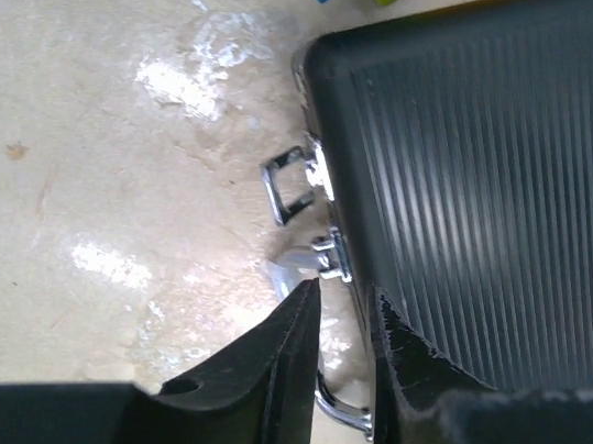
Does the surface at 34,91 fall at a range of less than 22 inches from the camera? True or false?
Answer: True
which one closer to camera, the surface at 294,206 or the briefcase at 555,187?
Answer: I'd say the briefcase at 555,187.
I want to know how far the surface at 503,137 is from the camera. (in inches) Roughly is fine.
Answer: About 7 inches.
